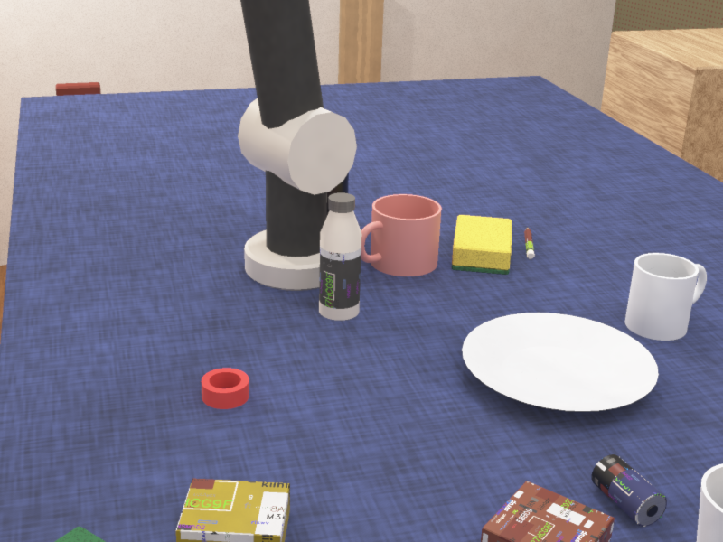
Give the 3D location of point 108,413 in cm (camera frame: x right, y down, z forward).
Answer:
(-24.7, 13.9, 97.8)

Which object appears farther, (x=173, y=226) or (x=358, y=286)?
(x=173, y=226)

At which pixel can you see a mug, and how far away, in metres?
(663, 296), 1.125 metres

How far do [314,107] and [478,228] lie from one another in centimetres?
30.8

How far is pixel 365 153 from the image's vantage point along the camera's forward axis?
1721 millimetres

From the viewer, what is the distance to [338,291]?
3.775 feet

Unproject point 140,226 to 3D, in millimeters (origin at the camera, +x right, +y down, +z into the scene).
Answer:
(-309, -63, 1400)

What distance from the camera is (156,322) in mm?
1147

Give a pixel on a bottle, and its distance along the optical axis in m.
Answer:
(340, 260), 1.134 m

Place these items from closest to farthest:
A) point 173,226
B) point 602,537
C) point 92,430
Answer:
1. point 602,537
2. point 92,430
3. point 173,226

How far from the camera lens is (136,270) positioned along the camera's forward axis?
4.169 feet

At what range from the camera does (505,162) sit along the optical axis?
170.1 cm

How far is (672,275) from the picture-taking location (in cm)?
118.1

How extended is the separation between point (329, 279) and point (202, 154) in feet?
2.05

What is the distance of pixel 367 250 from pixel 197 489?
0.58 metres

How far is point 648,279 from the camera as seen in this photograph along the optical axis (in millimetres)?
1127

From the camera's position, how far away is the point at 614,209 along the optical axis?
1518 millimetres

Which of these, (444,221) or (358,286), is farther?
(444,221)

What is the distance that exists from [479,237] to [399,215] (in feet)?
0.36
